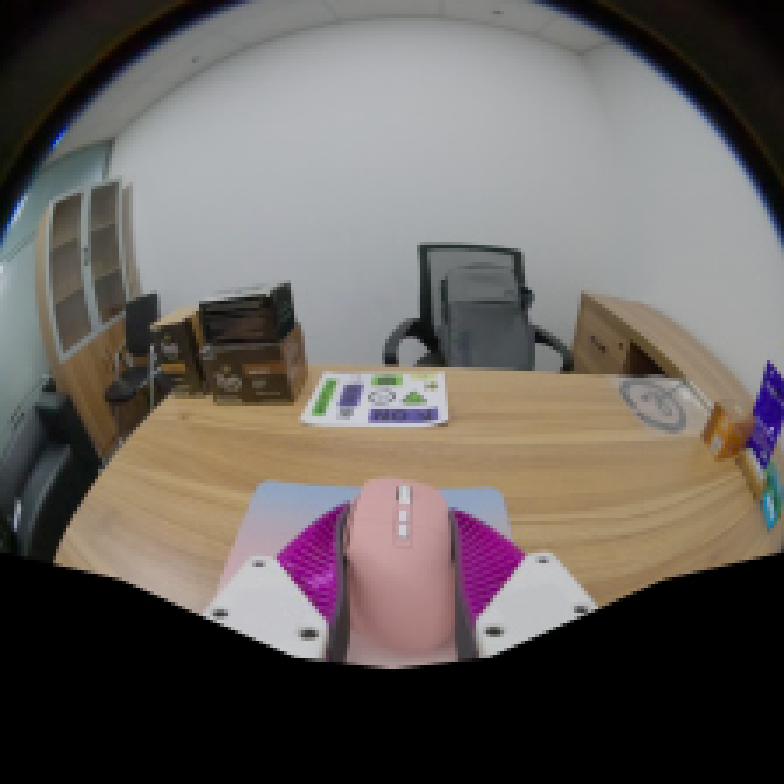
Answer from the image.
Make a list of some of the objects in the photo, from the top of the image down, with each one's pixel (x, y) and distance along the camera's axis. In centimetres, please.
- black office chair: [474, 302], 100.3 cm
- gray backpack: [484, 309], 99.6 cm
- black box: [260, 313], 39.0 cm
- brown cardboard box: [180, 337], 42.5 cm
- brown cardboard box: [236, 372], 42.9 cm
- white sticker sheet: [397, 397], 45.7 cm

